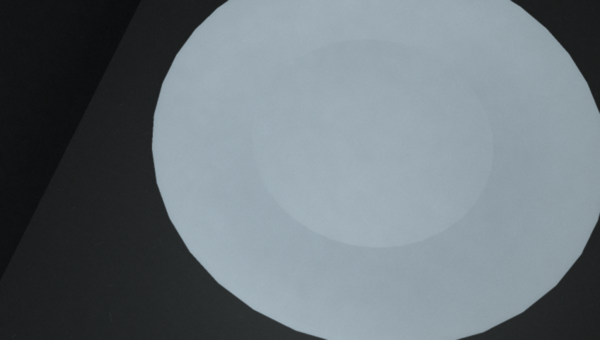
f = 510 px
<question>depth of the plate at (379, 162)
[mm]</question>
<answer>245 mm.</answer>
<question>Quick check: how far is point (244, 307) from the plate at (379, 162) in mm?</question>
<answer>92 mm.</answer>
<question>Give me the direct distance from point (296, 256) to point (510, 288). [mm]</question>
<answer>88 mm.</answer>
<question>What is the depth value of point (438, 13) in mm?</question>
<answer>276 mm.</answer>
<question>Is point (470, 103) out past 400 mm from the camera? (Y/N)</question>
<answer>N.</answer>
<question>which is nearer, point (289, 145) or point (510, 288)</question>
<answer>Point (510, 288).</answer>
<question>How far away does point (296, 256) sit from the point where this was shot in mm?</question>
<answer>219 mm.</answer>
